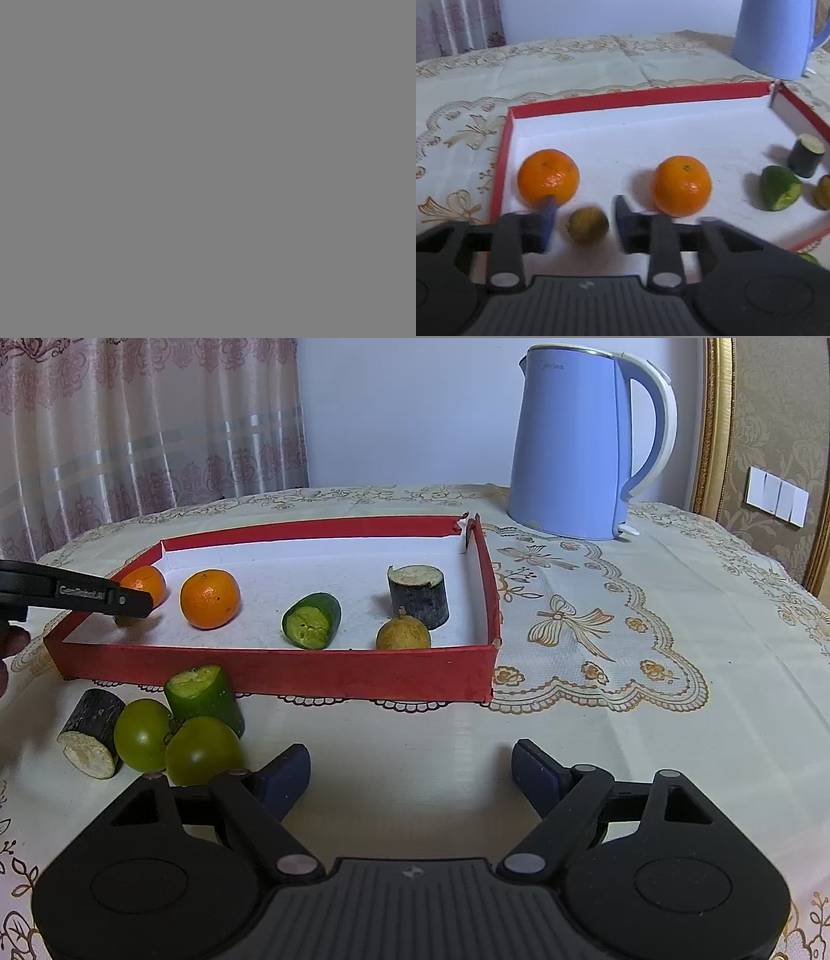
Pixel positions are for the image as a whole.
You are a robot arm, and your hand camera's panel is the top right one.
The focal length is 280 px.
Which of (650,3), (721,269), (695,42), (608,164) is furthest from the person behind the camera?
(650,3)

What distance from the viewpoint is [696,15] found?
931mm

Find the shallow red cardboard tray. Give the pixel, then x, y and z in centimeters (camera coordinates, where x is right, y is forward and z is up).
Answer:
[500, 166], at (-8.7, 18.5, 0.0)

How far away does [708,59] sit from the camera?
443 mm

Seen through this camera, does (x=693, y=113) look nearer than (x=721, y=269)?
No

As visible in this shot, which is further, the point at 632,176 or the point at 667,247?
the point at 632,176

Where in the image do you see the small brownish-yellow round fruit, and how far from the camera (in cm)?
[588,225], 14.7 cm

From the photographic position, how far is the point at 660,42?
0.502 m

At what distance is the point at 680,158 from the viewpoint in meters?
0.187

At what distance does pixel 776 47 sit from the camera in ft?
1.261

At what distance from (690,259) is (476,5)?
122.3 centimetres

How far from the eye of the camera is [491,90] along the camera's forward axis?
1.083 feet

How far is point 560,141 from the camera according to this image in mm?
251

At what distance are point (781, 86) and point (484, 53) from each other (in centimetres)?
50.2

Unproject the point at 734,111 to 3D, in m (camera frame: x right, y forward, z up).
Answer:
(0.131, 0.299, 0.061)

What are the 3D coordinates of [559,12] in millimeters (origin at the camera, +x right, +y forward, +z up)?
(-247, 980, 629)

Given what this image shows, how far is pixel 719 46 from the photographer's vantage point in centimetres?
50.0

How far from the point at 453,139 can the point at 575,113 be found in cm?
13.5

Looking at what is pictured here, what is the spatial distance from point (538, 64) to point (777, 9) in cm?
40.8
